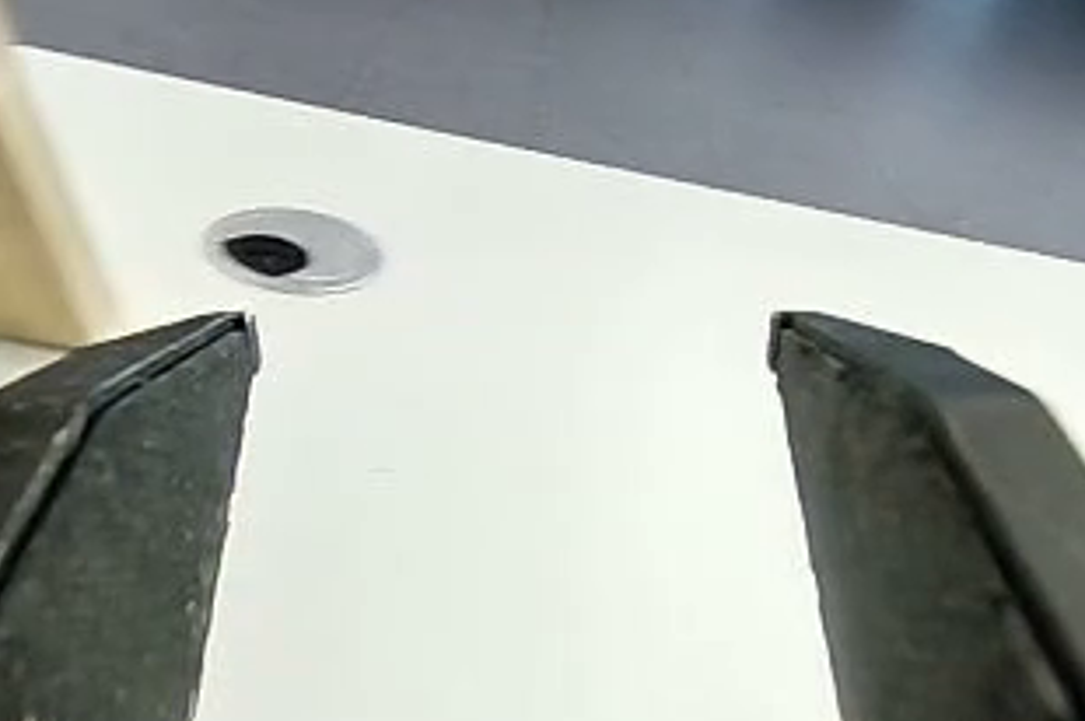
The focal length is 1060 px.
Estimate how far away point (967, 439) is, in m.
0.068
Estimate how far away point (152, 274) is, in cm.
32.5
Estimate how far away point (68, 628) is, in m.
0.066
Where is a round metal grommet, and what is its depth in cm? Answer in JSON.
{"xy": [292, 250], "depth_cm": 35.3}
